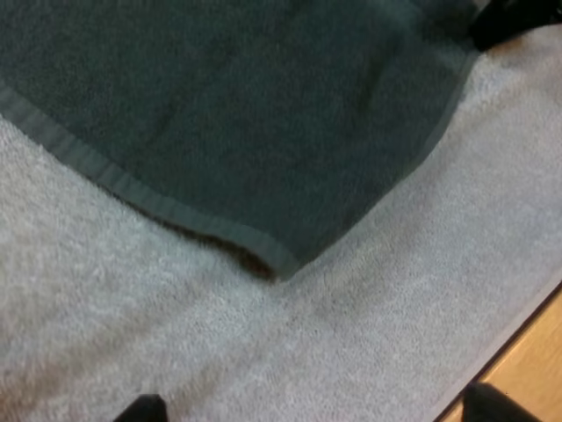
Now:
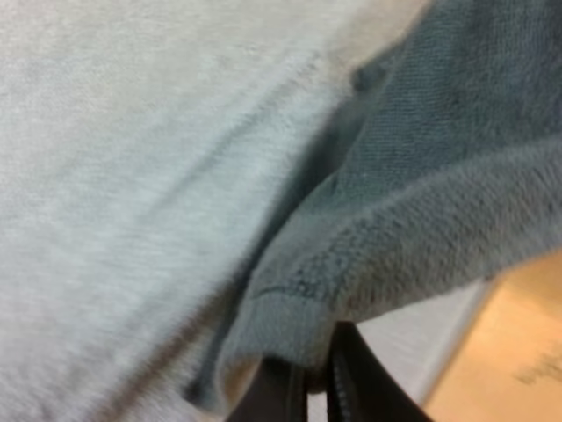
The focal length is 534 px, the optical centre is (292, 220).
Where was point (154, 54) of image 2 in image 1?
out of view
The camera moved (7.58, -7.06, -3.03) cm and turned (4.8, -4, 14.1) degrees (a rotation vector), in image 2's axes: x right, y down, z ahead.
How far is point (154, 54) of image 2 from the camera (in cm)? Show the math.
Same point in image 1: out of view, so can't triangulate
Estimated depth ≈ 38.6 cm
